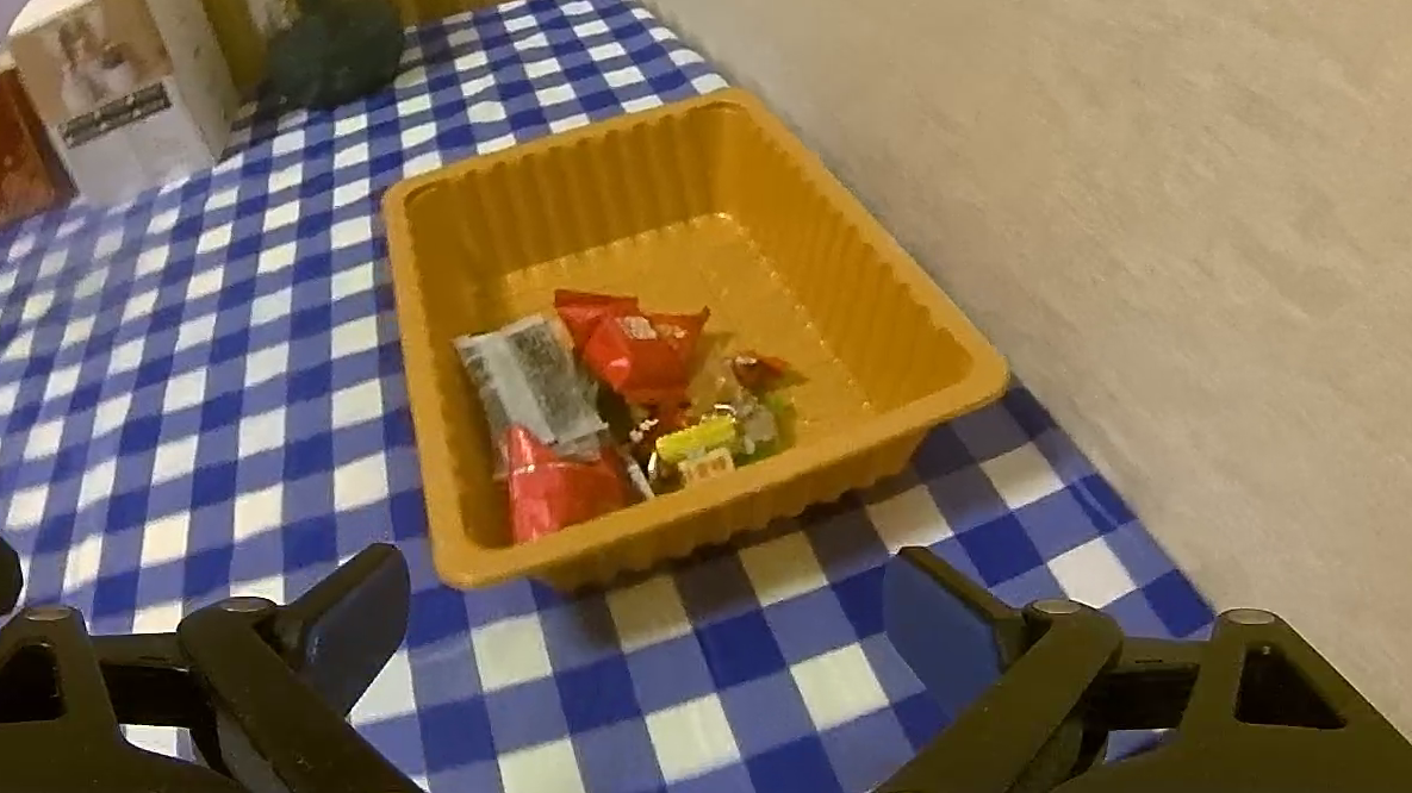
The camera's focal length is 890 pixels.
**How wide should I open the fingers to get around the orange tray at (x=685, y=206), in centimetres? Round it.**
about 21 centimetres

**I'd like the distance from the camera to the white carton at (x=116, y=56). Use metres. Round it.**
about 0.59 metres

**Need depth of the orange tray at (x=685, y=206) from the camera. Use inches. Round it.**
about 20 inches

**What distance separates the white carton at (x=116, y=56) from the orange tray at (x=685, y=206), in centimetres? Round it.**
about 47 centimetres

